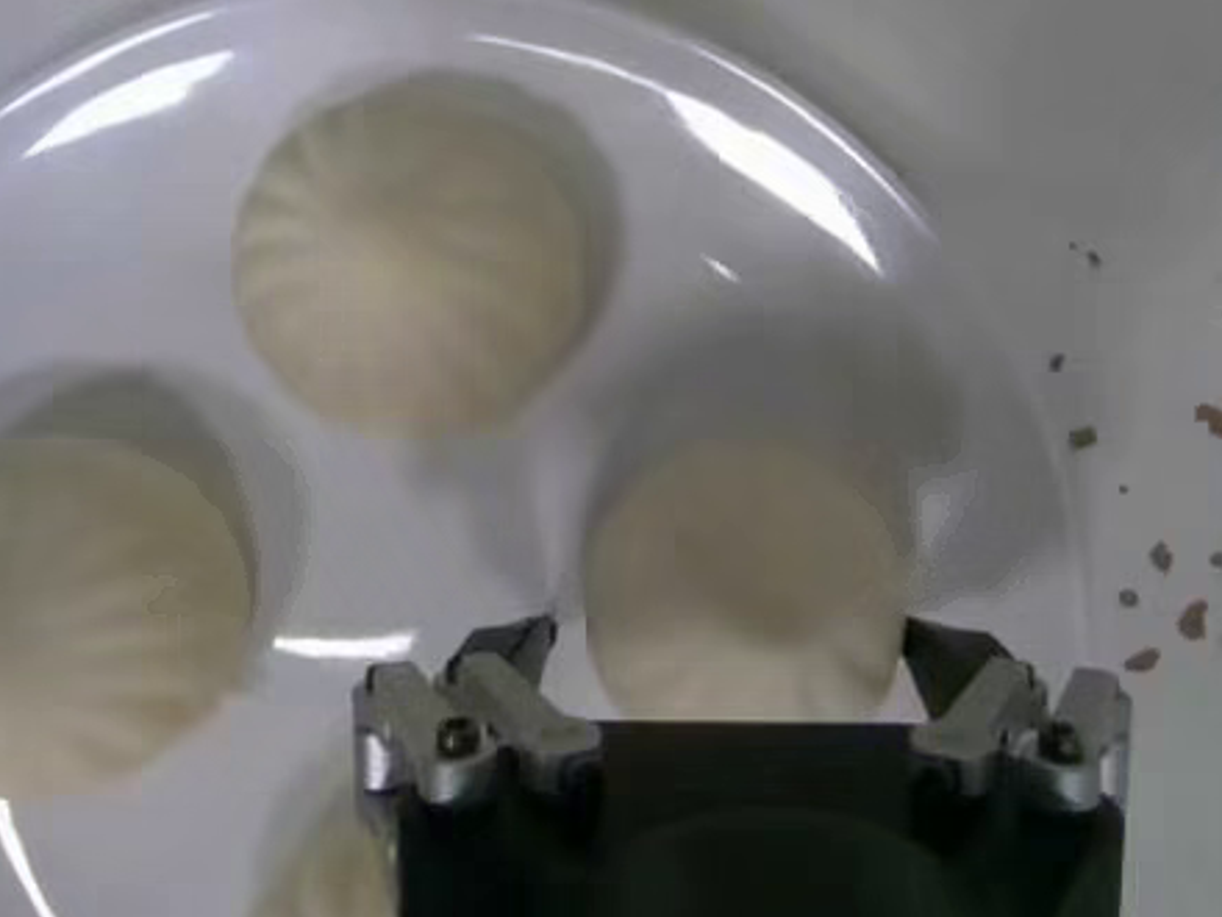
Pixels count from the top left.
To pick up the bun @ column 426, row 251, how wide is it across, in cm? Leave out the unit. 9.0
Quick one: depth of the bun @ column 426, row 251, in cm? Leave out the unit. 20.8
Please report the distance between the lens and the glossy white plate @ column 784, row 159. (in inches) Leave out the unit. 8.8
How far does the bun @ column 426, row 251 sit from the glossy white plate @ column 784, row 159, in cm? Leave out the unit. 8.9
